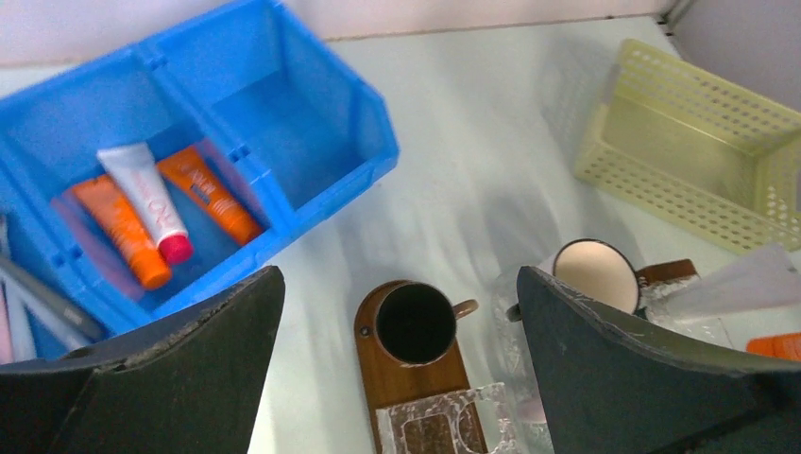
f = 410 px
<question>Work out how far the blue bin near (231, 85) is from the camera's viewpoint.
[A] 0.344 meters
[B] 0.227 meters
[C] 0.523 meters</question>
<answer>[C]</answer>
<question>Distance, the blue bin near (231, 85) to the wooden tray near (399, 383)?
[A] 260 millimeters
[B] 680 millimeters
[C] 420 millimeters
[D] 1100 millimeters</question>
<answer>[C]</answer>
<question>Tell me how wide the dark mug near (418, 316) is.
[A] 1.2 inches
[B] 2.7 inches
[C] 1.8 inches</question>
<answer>[B]</answer>
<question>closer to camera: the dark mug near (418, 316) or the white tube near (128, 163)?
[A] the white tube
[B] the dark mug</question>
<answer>[B]</answer>
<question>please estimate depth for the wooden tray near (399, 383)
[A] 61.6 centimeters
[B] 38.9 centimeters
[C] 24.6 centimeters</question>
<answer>[B]</answer>
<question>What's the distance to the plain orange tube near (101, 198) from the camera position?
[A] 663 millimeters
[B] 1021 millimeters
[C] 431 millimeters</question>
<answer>[C]</answer>
